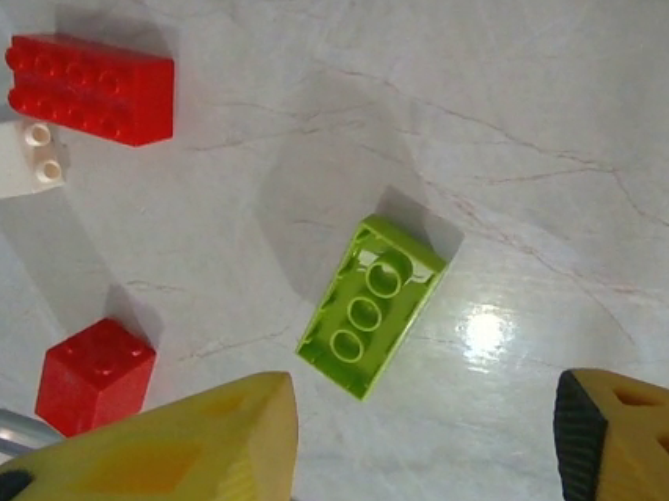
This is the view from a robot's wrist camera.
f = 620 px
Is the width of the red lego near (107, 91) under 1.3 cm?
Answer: no
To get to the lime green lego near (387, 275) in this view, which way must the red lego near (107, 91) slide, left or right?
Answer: right
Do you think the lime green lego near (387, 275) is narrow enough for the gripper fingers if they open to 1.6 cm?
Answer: no
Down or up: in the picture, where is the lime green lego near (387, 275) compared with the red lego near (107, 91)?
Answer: down
